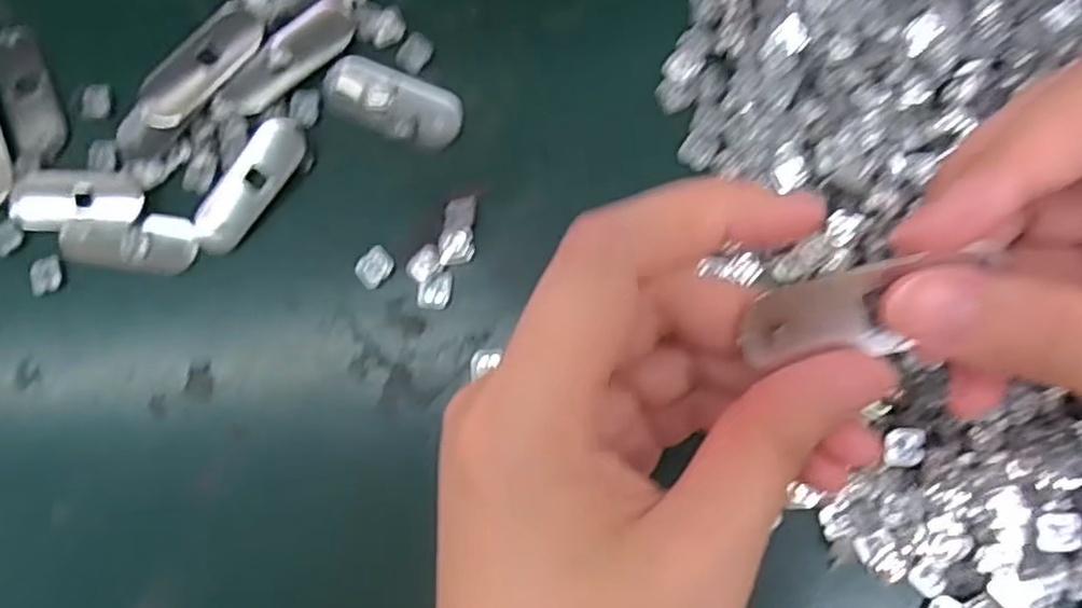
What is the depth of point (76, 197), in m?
0.249
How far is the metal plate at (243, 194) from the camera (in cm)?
24.6
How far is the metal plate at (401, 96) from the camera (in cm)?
24.4
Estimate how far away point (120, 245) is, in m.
0.247
